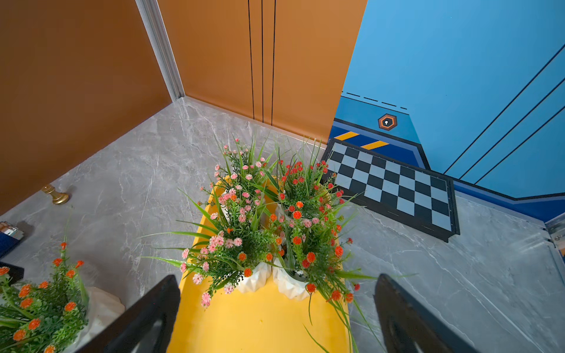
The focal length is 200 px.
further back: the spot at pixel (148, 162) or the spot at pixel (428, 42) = The spot at pixel (148, 162).
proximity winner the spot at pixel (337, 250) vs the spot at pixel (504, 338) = The spot at pixel (337, 250).
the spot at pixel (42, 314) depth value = 22.5 cm.
